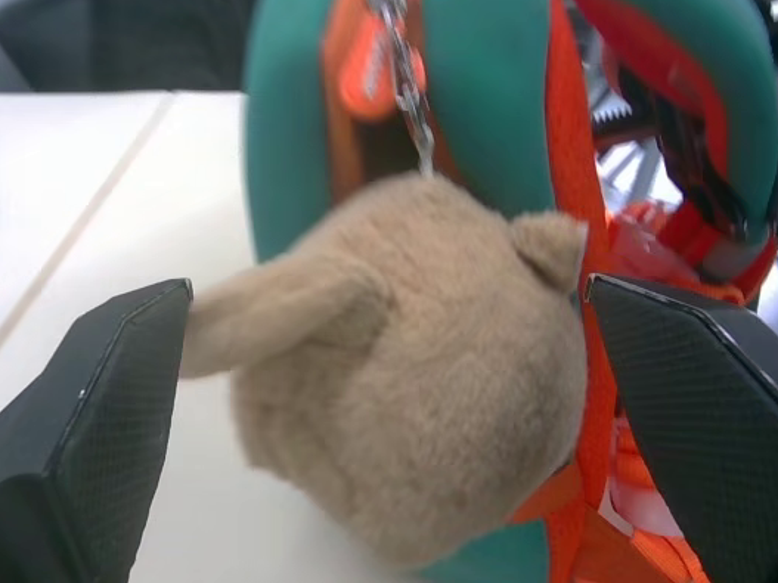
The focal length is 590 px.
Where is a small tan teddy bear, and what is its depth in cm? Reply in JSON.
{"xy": [405, 356], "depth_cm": 10.0}
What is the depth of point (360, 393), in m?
0.10
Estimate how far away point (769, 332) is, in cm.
7.1
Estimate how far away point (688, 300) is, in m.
0.08
